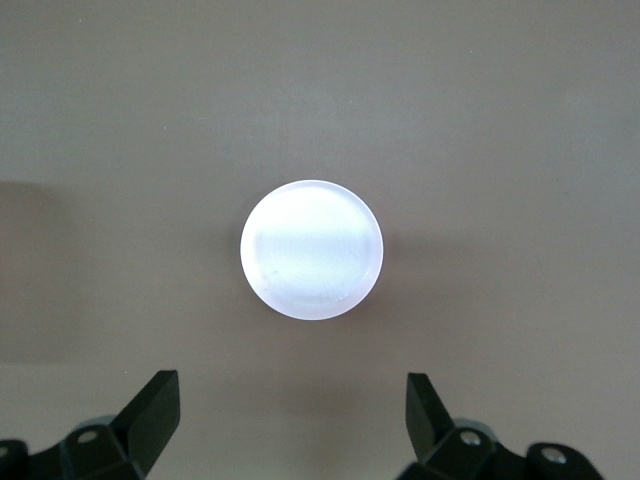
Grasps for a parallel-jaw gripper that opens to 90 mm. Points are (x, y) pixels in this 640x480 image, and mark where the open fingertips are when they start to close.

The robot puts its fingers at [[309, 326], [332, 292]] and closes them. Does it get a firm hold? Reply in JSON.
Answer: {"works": false, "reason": "slips"}

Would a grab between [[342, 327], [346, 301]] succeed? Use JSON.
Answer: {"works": false, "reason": "finger_hits_object"}

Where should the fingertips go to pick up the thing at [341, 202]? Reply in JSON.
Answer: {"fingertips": [[339, 278], [360, 317]]}

